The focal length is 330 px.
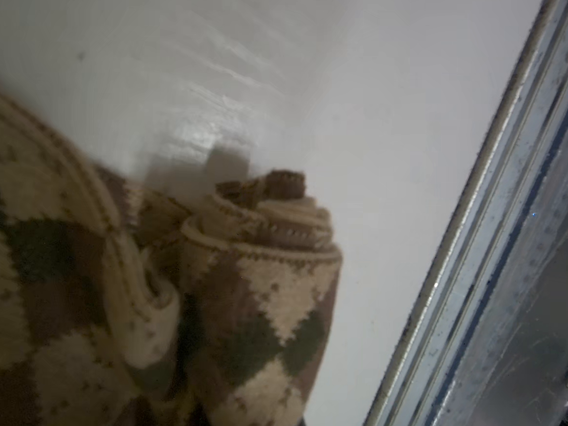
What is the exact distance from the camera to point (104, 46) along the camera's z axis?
0.206 feet

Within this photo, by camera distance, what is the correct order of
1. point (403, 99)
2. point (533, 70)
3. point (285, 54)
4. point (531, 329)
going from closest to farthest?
point (285, 54) → point (403, 99) → point (533, 70) → point (531, 329)

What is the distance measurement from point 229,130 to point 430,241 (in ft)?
0.386

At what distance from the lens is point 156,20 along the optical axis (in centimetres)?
6.7

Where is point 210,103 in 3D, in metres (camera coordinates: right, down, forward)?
(-0.018, -0.025, 0.079)

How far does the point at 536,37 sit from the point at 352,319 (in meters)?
0.145

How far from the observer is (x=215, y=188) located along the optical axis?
86 mm

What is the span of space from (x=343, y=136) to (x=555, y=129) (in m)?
0.160

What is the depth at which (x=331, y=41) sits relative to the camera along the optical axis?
0.310ft

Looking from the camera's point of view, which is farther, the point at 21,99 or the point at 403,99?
the point at 403,99

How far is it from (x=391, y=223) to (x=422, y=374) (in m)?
0.108

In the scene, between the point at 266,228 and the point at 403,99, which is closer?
the point at 266,228

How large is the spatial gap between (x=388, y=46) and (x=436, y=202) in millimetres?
72

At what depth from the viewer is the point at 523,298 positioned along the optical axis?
0.249 m

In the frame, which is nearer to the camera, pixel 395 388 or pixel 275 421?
pixel 275 421

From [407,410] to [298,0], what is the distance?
20.8 centimetres

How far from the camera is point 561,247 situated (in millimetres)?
262

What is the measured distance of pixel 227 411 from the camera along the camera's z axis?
0.062 metres

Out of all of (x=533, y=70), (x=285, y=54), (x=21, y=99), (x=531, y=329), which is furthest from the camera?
(x=531, y=329)

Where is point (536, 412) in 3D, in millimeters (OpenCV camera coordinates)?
(295, 221, 406)

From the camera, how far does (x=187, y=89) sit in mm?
75

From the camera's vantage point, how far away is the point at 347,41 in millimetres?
97

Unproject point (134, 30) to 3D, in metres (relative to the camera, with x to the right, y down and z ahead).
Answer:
(-0.031, -0.035, 0.065)
